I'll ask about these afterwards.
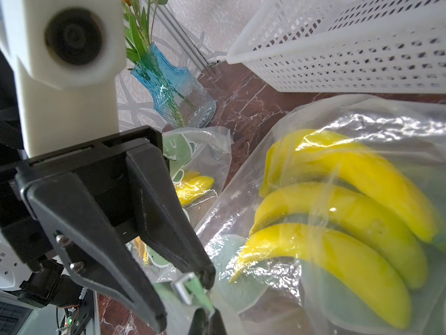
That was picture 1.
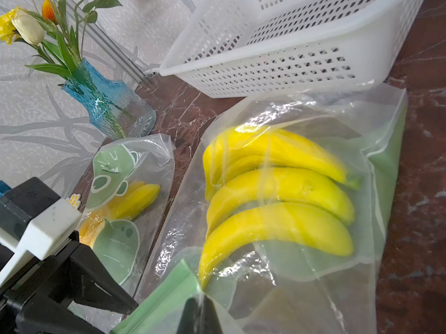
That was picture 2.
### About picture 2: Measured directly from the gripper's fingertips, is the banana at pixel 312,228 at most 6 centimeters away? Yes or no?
no

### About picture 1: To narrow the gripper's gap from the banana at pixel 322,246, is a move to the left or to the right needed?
right

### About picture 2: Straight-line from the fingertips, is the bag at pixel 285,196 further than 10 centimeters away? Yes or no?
yes

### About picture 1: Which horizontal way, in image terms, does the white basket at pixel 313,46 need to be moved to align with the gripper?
left

